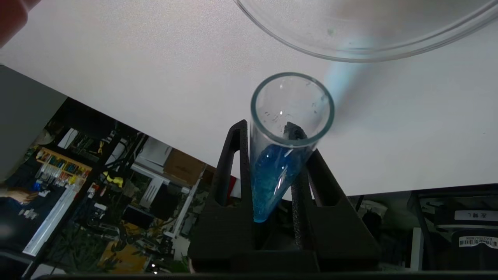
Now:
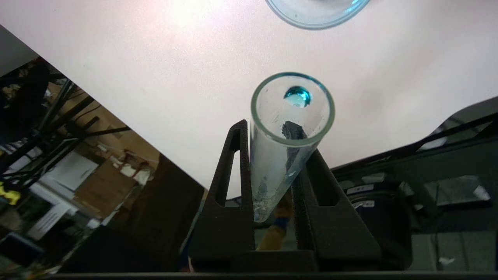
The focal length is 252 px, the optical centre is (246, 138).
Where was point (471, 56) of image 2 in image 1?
out of view
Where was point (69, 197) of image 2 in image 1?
[160, 172]
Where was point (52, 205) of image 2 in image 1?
[150, 179]
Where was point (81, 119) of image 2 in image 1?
hidden
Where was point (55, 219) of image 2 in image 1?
[156, 190]
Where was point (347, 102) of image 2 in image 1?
[455, 124]
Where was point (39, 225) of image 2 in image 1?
[146, 196]
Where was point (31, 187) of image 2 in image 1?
[131, 167]
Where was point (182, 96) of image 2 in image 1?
[206, 121]
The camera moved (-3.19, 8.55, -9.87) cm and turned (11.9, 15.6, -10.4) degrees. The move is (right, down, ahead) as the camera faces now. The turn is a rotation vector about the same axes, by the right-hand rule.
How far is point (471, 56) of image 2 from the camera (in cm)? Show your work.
Match in image 1: out of view, so can't triangulate
Depth ≈ 20.9 cm
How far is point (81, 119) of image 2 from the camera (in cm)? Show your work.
Match in image 1: hidden, so can't triangulate
Depth ≈ 213.3 cm
